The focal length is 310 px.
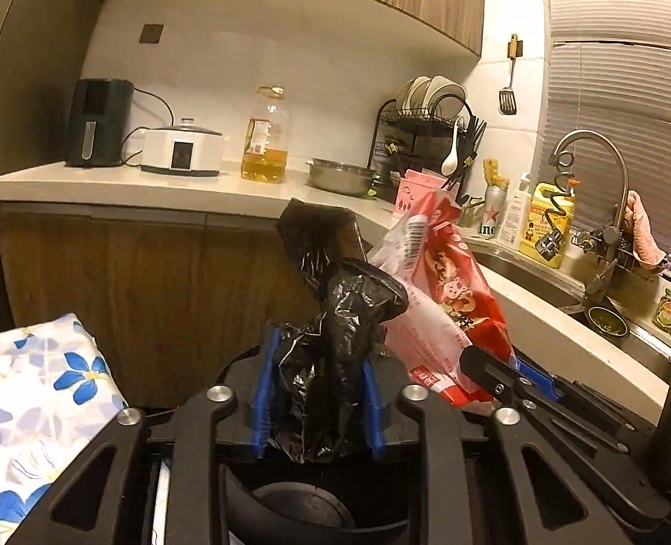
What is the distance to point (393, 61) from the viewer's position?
1.185 meters

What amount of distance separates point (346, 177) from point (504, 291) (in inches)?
32.50

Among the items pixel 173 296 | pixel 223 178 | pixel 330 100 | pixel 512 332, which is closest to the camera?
pixel 512 332

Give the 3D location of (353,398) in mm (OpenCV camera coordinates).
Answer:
(7, 43, 99)

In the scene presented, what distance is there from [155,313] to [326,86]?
1092 mm

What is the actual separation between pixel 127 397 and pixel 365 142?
1.375 metres

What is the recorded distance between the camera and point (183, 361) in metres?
0.769

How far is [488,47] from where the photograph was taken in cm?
91.0

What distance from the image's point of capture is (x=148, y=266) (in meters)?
0.639

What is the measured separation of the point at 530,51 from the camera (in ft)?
2.406

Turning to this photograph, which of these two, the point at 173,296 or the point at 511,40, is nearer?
the point at 173,296

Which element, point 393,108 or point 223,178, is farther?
point 393,108

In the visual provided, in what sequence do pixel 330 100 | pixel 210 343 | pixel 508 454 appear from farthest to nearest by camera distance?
pixel 330 100, pixel 210 343, pixel 508 454

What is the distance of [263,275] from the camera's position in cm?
76.8

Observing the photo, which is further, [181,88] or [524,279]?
[181,88]

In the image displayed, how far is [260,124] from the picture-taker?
915mm

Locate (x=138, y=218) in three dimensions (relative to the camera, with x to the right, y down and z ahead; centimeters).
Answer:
(-44.5, -11.9, 59.0)

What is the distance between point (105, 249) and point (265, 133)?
2.034ft

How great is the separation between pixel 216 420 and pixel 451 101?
121.8 centimetres

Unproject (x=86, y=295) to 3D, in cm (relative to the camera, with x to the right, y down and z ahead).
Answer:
(-62.4, 6.6, 59.1)

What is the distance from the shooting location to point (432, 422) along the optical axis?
6.7 centimetres

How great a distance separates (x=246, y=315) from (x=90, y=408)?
22.27 inches

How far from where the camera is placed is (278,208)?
0.700 metres
